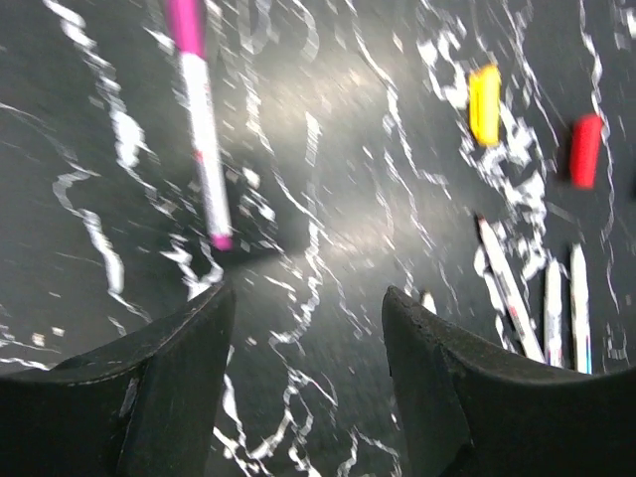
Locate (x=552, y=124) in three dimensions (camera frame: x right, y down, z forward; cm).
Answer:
(15.3, -7.4, 24.5)

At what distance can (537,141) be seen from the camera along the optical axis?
0.246 metres

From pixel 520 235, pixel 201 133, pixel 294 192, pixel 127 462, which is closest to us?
pixel 127 462

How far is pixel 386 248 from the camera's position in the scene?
245mm

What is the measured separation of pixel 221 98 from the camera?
0.210 meters

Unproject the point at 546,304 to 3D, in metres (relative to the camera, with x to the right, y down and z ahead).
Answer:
(0.164, 0.045, 0.270)

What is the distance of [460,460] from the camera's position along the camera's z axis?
0.072 m

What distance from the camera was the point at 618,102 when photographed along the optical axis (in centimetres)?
25.0

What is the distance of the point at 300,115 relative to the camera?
21.9cm

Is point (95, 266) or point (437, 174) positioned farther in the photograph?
point (437, 174)

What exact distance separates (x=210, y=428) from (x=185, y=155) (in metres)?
0.147

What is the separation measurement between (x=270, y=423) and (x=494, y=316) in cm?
17.0

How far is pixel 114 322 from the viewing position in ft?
0.745

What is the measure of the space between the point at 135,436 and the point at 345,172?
0.186 m

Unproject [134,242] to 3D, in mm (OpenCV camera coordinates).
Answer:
(-99, 1, 219)

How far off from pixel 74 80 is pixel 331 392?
0.236 meters

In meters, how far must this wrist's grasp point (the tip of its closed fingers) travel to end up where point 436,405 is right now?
0.075

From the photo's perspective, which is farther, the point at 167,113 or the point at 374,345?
the point at 374,345

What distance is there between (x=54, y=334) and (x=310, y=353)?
152mm

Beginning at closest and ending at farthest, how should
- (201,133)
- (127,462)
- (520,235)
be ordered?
(127,462) < (201,133) < (520,235)

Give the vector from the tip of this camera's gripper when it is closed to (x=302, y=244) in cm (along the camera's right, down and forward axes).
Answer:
(-0.3, -1.6, 8.6)

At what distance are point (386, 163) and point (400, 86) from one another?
4.4 cm

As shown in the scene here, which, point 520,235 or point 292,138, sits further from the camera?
point 520,235

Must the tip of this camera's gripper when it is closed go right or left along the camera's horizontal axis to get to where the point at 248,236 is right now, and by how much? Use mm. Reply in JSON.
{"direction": "left", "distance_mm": 35}

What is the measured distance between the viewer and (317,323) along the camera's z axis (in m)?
0.249

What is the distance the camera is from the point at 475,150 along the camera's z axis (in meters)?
0.241

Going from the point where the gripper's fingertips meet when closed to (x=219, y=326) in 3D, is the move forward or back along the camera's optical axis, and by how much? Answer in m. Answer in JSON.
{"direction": "back", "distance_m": 0.025}
